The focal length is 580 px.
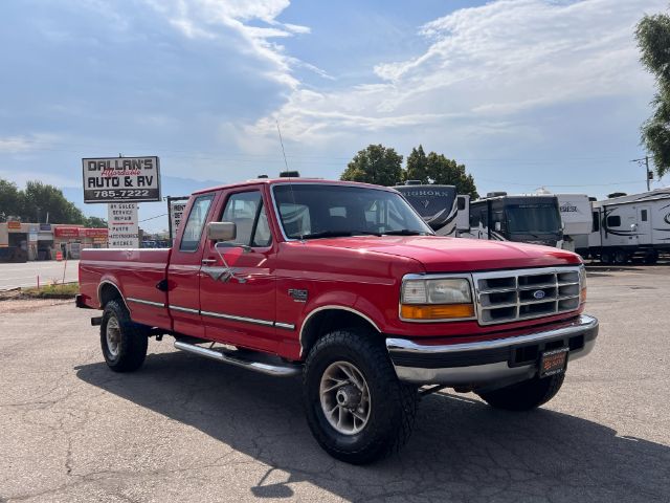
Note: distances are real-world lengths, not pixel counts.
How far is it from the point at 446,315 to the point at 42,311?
13.5 m

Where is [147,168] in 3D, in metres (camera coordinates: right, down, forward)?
(-6.45, -2.86, 19.83)

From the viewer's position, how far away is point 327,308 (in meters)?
4.20

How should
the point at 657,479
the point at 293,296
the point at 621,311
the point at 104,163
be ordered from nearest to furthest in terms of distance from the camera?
the point at 657,479 < the point at 293,296 < the point at 621,311 < the point at 104,163

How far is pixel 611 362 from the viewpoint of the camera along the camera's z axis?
23.2ft

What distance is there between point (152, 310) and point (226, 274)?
1651 millimetres

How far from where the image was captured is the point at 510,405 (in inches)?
207

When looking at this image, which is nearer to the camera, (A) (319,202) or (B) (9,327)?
(A) (319,202)

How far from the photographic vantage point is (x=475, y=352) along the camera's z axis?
12.0ft

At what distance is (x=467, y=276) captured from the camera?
3748mm

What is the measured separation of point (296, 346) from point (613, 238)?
28476 mm

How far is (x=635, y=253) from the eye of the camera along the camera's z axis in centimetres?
2869

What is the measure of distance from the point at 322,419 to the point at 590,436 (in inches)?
84.1

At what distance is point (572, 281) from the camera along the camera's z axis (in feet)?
14.6

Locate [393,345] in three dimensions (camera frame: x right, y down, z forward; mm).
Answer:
(373, 601, 3707)

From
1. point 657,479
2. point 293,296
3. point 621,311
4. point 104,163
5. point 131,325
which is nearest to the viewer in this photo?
point 657,479

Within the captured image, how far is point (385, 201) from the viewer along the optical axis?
18.6ft

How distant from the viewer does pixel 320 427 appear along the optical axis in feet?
14.0

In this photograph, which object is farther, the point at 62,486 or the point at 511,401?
the point at 511,401

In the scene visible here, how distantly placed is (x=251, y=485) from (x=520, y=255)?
7.93ft

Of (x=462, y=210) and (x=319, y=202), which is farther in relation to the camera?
(x=462, y=210)

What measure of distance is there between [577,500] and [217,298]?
11.0 ft

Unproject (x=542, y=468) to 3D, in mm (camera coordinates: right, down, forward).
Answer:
(1427, 1492, 3967)
